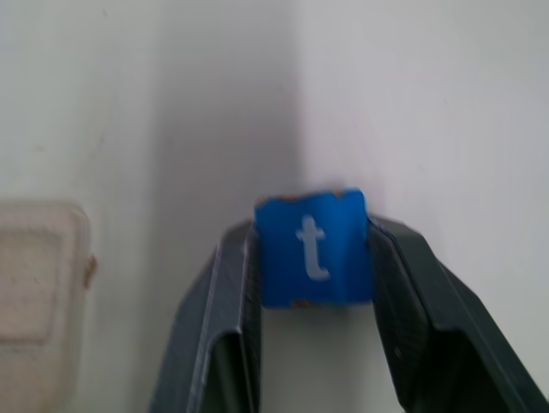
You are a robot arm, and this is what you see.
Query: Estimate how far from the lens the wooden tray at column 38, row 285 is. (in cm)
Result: 10.3
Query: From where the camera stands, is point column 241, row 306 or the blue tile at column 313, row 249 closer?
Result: point column 241, row 306
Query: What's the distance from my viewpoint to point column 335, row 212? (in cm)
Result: 9.2
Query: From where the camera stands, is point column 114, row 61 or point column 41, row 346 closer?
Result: point column 41, row 346
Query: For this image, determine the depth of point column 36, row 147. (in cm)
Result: 11.8
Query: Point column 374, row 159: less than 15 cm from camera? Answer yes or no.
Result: Yes
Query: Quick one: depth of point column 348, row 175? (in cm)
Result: 10.9
